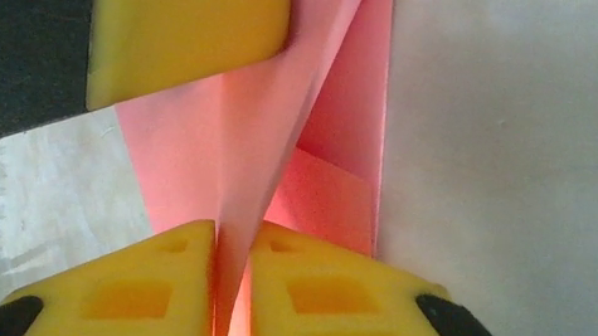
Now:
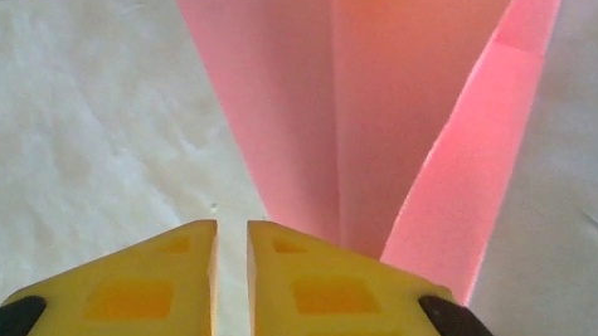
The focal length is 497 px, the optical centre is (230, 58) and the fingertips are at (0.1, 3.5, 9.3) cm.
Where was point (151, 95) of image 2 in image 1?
[124, 210]
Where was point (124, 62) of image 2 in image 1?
[105, 180]
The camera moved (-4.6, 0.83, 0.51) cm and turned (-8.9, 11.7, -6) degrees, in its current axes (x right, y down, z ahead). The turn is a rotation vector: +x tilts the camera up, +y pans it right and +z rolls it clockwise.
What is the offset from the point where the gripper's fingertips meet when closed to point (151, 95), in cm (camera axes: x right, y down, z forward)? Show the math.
Same point in image 1: (124, 210)
Lens distortion: small
With the camera's turn undone = (124, 210) rotated by (8.9, -11.7, 6) degrees = (5, 119)
Parallax in x = 5 - 151 = -146 px
Pixels from centre = 5 - 230 = -225 px
Depth = (focal length * move right - pixels from centre * move ahead) / parallax = (497 * (-4.6) - (-225) * 0.51) / (-146) = (-2286.2 - (-114.75)) / (-146) = -2171.45 / (-146) = 14.9 cm
Right of the camera = (x - centre x) * depth / focal length = (151 - 230) * 14.9 / 497 = -2.4 cm
Down from the camera = (y - centre y) * depth / focal length = (95 - 58) * 14.9 / 497 = 1.1 cm
Offset = (right, down, depth) - fingertips = (-2.4, 1.1, 14.9) - (0.1, 3.5, 9.3) = (-2.5, -2.4, 5.6) cm
Between the fingers? no
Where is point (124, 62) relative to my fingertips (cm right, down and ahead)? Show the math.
Same point in image 1: (105, 180)
Lens distortion: small
With the camera's turn undone = (105, 180) rotated by (8.9, -11.7, 6) degrees = (-15, 87)
Parallax in x = -15 - 124 = -139 px
Pixels from centre = -15 - 230 = -245 px
Depth = (focal length * move right - pixels from centre * move ahead) / parallax = (497 * (-4.6) - (-245) * 0.51) / (-139) = (-2286.2 - (-124.95)) / (-139) = -2161.25 / (-139) = 15.5 cm
Right of the camera = (x - centre x) * depth / focal length = (124 - 230) * 15.5 / 497 = -3.3 cm
Down from the camera = (y - centre y) * depth / focal length = (62 - 58) * 15.5 / 497 = 0.1 cm
Offset = (right, down, depth) - fingertips = (-3.3, 0.1, 15.5) - (0.1, 3.5, 9.3) = (-3.4, -3.4, 6.2) cm
Between the fingers? no
